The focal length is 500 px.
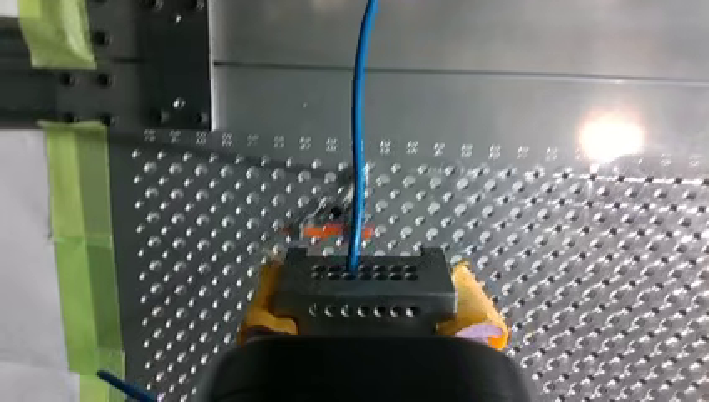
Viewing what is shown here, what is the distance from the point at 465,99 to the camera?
0.36 metres

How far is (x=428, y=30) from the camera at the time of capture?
1.159 feet

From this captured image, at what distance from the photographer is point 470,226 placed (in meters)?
0.38

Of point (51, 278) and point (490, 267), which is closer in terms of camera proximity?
point (490, 267)

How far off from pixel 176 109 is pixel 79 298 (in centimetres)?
18.2

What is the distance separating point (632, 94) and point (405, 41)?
16.2 cm

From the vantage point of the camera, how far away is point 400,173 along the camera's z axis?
0.38 m

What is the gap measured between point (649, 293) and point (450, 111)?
0.669 ft

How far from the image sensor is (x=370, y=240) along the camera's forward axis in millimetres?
391

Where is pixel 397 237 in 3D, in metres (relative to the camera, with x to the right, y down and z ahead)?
(0.031, 0.017, 0.386)

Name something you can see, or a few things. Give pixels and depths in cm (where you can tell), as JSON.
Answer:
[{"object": "black rectangular connector block", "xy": [365, 282]}, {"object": "thin blue cable", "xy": [358, 168]}, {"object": "perforated metal table", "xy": [567, 252], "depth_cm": 37.8}]

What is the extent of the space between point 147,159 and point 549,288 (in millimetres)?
323

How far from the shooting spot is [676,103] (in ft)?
1.15

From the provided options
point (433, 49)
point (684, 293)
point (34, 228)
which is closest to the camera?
point (433, 49)

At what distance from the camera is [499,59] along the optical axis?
1.160 feet

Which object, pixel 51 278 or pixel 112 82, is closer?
pixel 112 82

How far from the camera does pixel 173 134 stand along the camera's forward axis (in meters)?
0.38

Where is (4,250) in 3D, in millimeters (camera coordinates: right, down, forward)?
(-291, 29, 416)
